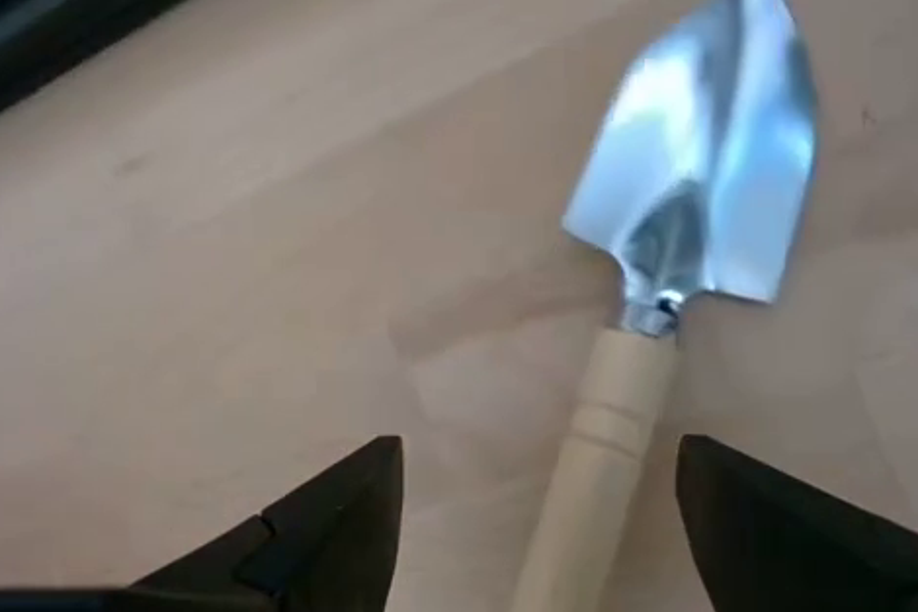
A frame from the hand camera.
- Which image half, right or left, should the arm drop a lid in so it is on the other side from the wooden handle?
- Left
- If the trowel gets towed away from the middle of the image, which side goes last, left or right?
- Left
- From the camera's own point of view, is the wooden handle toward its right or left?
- Right
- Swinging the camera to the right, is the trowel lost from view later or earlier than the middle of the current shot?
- Later
